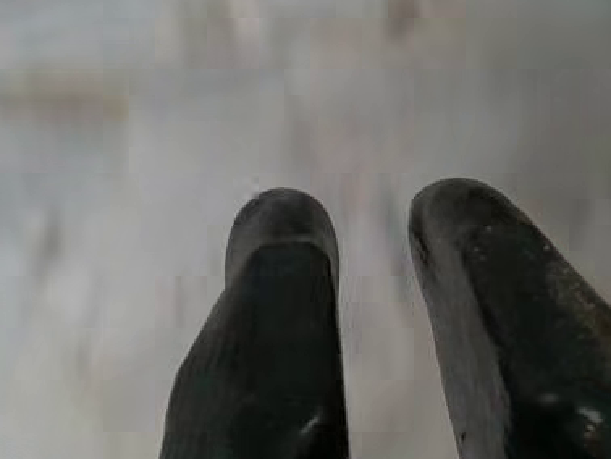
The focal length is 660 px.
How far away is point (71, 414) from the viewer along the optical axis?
82.7cm

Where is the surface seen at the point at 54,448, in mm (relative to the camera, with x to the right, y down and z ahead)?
(-311, 272, 804)

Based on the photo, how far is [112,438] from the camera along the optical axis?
0.810m

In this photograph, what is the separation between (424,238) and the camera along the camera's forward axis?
0.303 feet

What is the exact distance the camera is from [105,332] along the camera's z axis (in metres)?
0.898

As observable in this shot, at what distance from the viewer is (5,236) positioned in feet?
3.286

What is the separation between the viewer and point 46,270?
3.157 ft

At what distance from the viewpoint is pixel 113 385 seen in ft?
2.788

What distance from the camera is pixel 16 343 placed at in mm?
886

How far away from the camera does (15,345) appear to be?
0.884m

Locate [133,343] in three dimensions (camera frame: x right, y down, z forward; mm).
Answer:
(-234, 156, 888)
